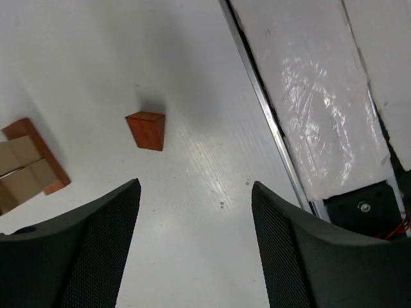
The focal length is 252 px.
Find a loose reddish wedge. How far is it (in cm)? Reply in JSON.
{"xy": [146, 130], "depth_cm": 25.1}
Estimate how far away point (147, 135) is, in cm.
25.7
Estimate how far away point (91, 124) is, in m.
0.28
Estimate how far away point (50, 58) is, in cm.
26.4
